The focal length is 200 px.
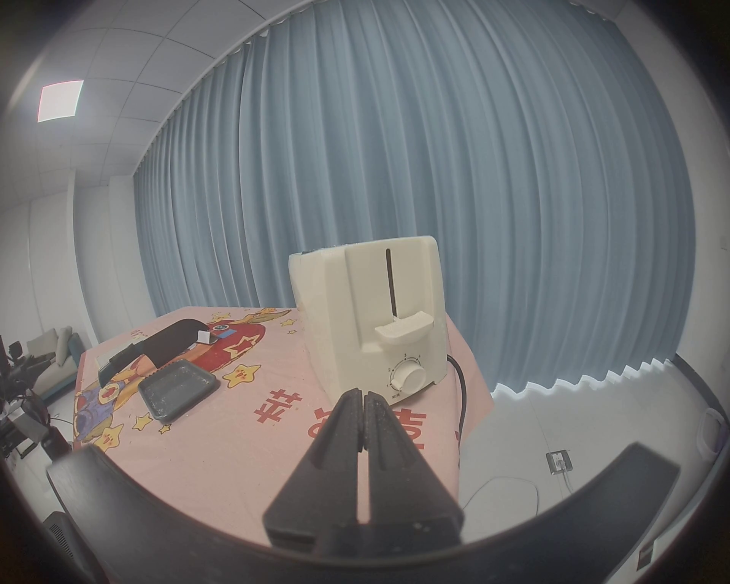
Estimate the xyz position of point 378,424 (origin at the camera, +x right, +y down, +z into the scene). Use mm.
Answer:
(5, 51, 67)

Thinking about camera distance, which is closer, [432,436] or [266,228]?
[432,436]

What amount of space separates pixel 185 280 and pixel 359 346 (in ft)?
7.673

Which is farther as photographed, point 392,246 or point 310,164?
point 310,164

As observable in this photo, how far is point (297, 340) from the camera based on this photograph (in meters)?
0.346

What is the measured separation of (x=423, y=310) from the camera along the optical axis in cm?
17.7

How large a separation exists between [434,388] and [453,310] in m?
0.796

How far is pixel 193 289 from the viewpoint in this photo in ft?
5.140

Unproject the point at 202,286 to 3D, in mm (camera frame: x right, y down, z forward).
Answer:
(-1486, -44, 1490)

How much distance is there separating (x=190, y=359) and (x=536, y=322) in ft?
4.200

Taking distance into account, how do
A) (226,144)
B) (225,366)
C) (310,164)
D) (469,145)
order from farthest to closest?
(226,144) → (310,164) → (469,145) → (225,366)

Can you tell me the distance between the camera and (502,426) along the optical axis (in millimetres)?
741

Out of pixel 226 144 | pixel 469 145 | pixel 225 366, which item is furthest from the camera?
pixel 226 144

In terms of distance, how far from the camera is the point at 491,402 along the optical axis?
1.128 feet

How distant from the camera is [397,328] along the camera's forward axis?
0.148m

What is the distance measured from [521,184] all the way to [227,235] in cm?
171.4

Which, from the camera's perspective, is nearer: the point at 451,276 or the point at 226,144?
the point at 451,276

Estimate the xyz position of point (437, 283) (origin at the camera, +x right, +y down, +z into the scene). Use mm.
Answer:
(66, -8, 176)

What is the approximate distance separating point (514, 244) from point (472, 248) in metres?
0.191

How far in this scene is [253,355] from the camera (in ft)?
0.999

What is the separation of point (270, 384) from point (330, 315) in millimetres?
171

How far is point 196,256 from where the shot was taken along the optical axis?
141.3cm

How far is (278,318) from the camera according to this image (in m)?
0.475
